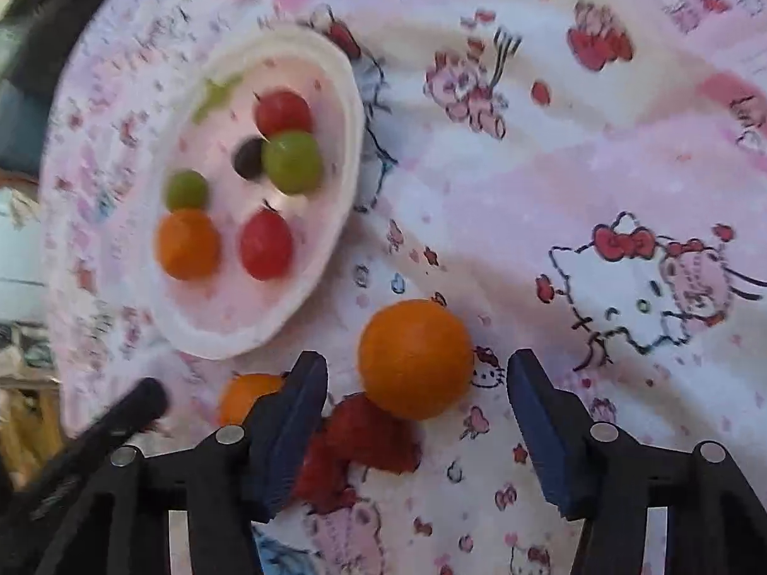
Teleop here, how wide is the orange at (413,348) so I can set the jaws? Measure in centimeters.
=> 4.1cm
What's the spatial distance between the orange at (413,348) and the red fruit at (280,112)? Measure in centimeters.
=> 14.2cm
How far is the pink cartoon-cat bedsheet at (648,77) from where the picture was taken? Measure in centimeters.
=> 11.6cm
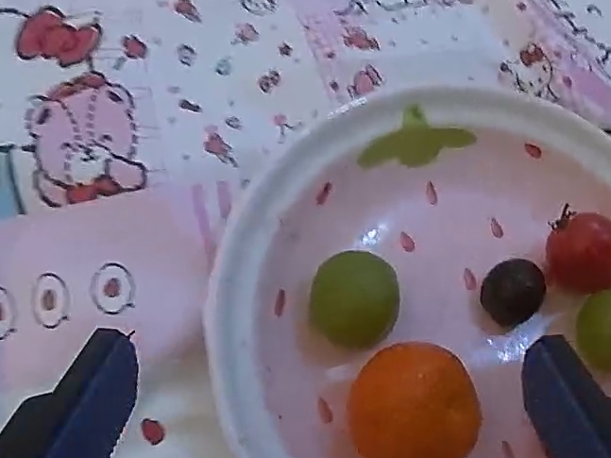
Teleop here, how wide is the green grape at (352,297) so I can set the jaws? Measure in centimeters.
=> 2.9cm
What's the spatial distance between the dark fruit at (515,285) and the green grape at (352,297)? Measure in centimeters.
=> 6.3cm
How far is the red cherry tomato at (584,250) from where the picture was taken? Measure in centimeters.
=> 20.4cm
